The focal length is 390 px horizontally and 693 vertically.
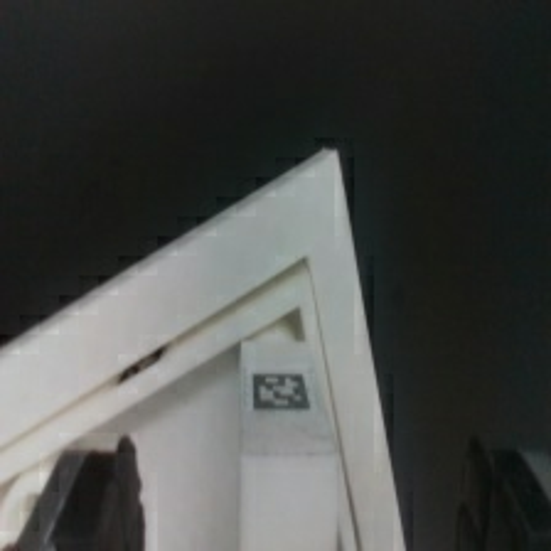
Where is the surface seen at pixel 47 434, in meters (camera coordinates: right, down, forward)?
(-0.098, 0.039, 0.166)

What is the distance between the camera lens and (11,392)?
16.2cm

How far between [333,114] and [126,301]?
105mm

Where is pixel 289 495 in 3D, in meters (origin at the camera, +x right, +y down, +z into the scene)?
(0.003, 0.036, 0.111)

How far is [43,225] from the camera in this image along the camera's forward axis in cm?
18.1

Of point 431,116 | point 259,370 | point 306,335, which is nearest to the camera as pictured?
point 259,370

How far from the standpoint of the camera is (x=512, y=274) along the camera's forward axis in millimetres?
204

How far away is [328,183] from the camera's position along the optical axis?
6.38 inches

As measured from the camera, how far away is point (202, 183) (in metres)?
0.19

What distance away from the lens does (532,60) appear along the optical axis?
7.58 inches

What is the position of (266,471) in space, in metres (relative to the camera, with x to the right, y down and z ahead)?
(-0.004, 0.032, 0.110)

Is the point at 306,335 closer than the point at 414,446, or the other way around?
the point at 306,335

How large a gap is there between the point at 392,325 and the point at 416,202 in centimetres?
3.7

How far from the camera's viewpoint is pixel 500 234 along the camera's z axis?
20.1cm

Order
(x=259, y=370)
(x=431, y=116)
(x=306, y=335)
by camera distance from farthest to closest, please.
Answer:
(x=431, y=116) → (x=306, y=335) → (x=259, y=370)

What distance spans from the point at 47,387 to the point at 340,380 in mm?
124

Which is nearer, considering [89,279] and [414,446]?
[89,279]

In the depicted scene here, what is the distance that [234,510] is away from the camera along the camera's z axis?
202 millimetres

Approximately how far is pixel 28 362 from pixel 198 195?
0.266 ft

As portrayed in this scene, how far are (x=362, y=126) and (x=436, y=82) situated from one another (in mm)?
38

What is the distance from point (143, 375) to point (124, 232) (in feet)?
0.14

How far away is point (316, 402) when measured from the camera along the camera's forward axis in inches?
5.23
